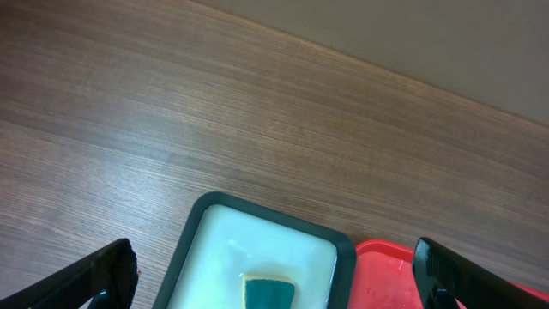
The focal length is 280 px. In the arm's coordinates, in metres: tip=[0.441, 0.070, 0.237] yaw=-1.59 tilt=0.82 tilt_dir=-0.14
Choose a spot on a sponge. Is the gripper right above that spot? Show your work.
Sponge: at (269, 291)
Going straight down, the gripper lands at: (247, 256)
Error right in the picture ~ 0.023 m
Error up in the picture ~ -0.035 m
Picture right, in the arm's axes = (cos(yaw), sin(yaw)) = (cos(-1.59), sin(-1.59)) = (-0.019, -1.000)
Picture up, in the arm's axes = (-sin(yaw), cos(yaw)) = (1.000, -0.019)
Move = error right * picture right + error up * picture up = 0.023 * (-0.019, -1.000) + (-0.035) * (1.000, -0.019) = (-0.035, -0.022) m
New position = tip + move = (0.441, 0.070) + (-0.035, -0.022) = (0.406, 0.048) m
Length of the move = sqrt((-0.035)**2 + (-0.022)**2) = 0.041 m
Lined up (within 0.02 m)? 0.041 >= 0.02, so no
